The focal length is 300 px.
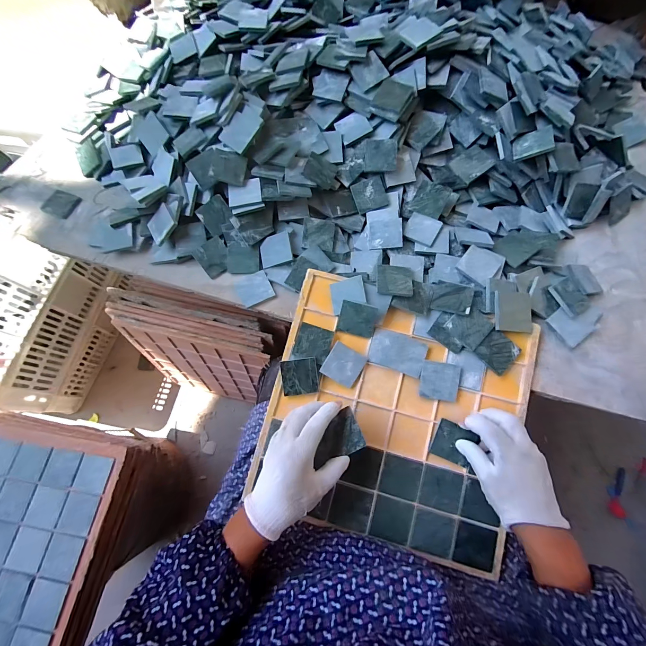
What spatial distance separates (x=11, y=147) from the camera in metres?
0.678

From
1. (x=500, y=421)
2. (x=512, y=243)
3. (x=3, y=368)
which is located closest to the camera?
(x=500, y=421)

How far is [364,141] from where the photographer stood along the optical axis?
46.2cm

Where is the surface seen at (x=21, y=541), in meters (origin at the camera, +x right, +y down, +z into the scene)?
(-0.410, 0.297, 0.404)

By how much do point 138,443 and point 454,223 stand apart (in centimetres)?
62.2

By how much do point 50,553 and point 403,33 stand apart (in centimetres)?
89.4

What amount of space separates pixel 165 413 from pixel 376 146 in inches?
33.59

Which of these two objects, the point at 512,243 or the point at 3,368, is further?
the point at 3,368

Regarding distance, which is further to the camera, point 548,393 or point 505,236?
point 505,236

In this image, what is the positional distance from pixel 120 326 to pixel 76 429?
207 mm

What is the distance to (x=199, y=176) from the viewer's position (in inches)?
17.36

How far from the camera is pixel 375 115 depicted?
460 millimetres

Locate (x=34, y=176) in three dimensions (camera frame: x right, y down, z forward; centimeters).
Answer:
(-50.2, -25.5, 51.9)

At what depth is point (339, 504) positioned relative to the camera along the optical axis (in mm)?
383

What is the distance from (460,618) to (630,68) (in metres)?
0.962

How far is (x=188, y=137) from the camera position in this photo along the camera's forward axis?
46.0 centimetres

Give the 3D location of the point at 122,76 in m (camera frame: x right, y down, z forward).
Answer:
(-0.370, -0.455, 0.548)

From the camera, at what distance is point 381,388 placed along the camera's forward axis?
16.02 inches

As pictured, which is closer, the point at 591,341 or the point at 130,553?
the point at 591,341

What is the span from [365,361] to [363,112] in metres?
0.384

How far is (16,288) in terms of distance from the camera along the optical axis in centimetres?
57.7

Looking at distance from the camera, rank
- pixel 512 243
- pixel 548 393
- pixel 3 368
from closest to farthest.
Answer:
pixel 548 393 → pixel 512 243 → pixel 3 368

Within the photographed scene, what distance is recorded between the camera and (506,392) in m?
0.392
